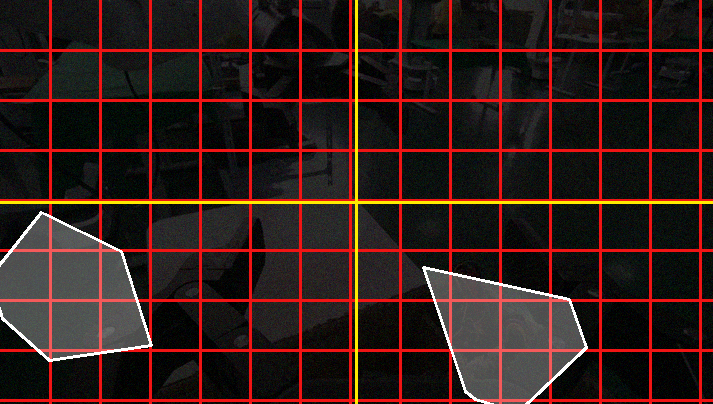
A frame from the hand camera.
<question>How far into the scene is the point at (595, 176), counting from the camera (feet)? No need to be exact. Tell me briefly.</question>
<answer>8 ft, roughly.</answer>
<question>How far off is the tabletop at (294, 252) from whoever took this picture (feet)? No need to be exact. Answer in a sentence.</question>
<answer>The camera is 3 ft from the tabletop at (294, 252).</answer>
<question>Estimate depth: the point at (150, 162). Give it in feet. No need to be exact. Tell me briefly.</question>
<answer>Around 5 ft.</answer>
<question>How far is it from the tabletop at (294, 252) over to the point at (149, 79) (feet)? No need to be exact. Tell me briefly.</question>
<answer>Close to 3 ft.</answer>
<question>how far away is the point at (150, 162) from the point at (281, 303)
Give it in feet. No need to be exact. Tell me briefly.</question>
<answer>Roughly 3 ft in a straight line.</answer>
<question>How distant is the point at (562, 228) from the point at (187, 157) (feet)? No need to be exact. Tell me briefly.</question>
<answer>Somewhere around 8 ft.</answer>
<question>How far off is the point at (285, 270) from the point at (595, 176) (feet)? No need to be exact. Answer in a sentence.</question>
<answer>The distance is about 8 ft.</answer>
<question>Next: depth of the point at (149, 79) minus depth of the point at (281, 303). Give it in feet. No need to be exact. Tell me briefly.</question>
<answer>By about 2 ft.</answer>
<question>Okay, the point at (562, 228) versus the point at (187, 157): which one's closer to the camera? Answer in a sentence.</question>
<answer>The closer one is the point at (562, 228).</answer>
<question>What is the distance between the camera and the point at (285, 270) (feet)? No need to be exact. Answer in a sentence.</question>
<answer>Its depth is about 3 ft.</answer>
